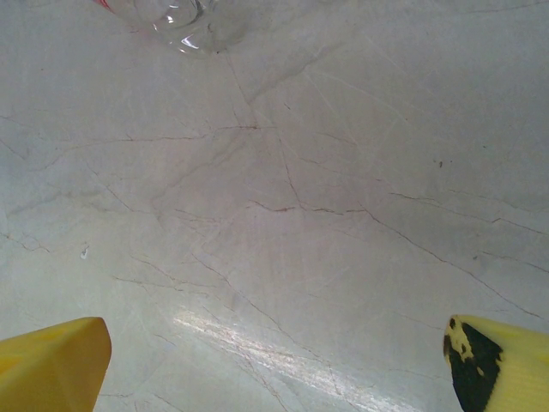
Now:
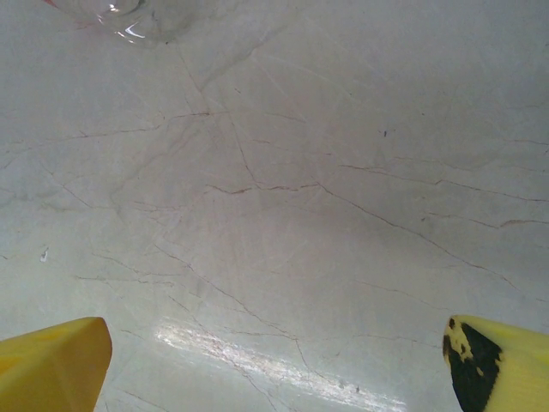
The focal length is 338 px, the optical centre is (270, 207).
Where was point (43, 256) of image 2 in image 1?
[83, 253]
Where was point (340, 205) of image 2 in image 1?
[387, 234]
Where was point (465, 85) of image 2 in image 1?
[535, 119]
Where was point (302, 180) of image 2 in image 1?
[348, 204]
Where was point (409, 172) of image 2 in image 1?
[464, 206]
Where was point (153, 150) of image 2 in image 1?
[197, 160]
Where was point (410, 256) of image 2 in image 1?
[458, 294]
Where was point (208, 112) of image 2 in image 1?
[255, 126]
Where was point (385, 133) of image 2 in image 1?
[441, 163]
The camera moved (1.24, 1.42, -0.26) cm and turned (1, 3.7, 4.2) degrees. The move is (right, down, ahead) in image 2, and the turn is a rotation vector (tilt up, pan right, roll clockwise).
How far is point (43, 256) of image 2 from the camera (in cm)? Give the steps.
Same point in image 1: (83, 253)
Lens distortion: small
Corrected for the turn = (83, 253) rotated by (-1, -3.7, -4.2) degrees = (57, 276)
Disparity in y = 276 − 256 = 20 px
Pixels from centre = 276 − 207 = 69 px
Depth = (focal length × move down − pixels from centre × move ahead) / disparity = (338 × 1.42 − 69 × (-0.26)) / 20 = (479.96 − (-17.94)) / 20 = 497.9 / 20 = 24.9 cm
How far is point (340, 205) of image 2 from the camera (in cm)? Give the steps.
Same point in image 1: (387, 234)
Lens distortion: small
Corrected for the turn = (387, 234) rotated by (-1, -3.7, -4.2) degrees = (365, 232)
Disparity in y = 232 − 205 = 27 px
Pixels from centre = 232 − 207 = 25 px
Depth = (focal length × move down − pixels from centre × move ahead) / disparity = (338 × 1.42 − 25 × (-0.26)) / 27 = (479.96 − (-6.5)) / 27 = 486.46 / 27 = 18.0 cm
